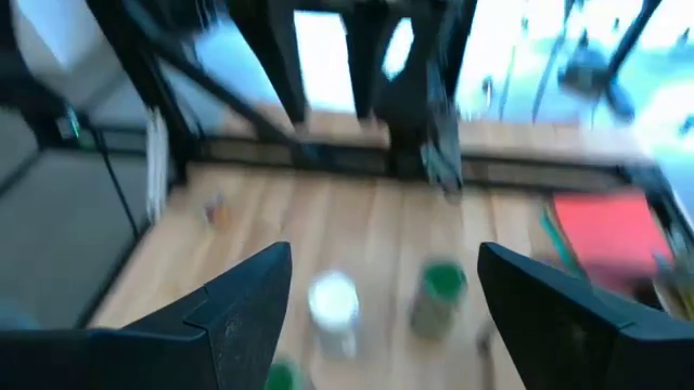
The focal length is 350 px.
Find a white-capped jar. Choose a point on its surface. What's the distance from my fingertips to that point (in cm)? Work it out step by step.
Where the fingertips would meet: at (387, 255), depth: about 10.9 cm
White-capped jar: at (333, 299), depth: about 32.5 cm
Forward = object depth - fingertip depth = 32.5 - 10.9 = 21.6 cm
Right of the fingertips: about -2.9 cm
Down from the fingertips: about 7.7 cm
Total distance = sqrt(forward^2 + right^2 + down^2) = sqrt(21.6^2 + (-2.9)^2 + 7.7^2) = 23.1 cm
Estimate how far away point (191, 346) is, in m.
0.054
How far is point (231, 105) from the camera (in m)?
0.489
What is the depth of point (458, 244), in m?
0.486
